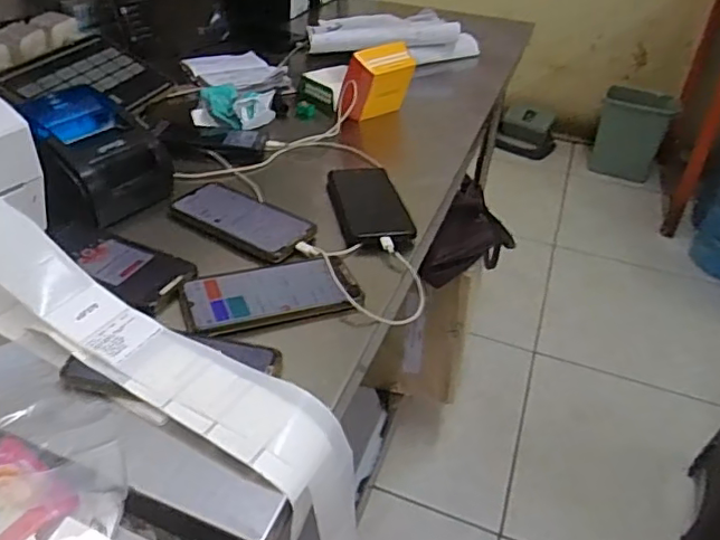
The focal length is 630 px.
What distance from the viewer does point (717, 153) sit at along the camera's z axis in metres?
2.21

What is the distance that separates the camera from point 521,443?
59.48 inches

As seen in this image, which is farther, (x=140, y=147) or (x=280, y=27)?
(x=280, y=27)

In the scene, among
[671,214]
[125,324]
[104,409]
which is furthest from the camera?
[671,214]

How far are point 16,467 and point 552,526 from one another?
1.24 m

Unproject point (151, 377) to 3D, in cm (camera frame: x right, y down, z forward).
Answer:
(-17.1, 8.7, 50.4)

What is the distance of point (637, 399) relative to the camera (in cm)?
154.0

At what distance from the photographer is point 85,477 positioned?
0.44 meters

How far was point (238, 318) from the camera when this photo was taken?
22.96 inches

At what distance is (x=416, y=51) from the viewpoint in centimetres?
127.5

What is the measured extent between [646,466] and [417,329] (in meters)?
0.62

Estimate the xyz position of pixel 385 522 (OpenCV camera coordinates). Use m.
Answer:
(0.049, 0.526, 1.339)

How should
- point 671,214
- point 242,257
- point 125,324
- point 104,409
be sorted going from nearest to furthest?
point 104,409
point 125,324
point 242,257
point 671,214

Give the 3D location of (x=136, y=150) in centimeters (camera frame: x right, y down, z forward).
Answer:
(-26.4, -14.2, 71.8)

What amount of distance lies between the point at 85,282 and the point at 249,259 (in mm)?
176

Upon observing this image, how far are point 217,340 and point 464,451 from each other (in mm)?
1045

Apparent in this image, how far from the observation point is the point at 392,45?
3.344 ft

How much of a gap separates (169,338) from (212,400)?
0.270 feet

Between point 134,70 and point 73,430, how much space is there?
72.0 centimetres

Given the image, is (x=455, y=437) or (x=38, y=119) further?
(x=455, y=437)

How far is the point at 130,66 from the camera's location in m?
1.01

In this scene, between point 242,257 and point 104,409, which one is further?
point 242,257

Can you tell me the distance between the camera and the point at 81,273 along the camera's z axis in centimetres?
56.9
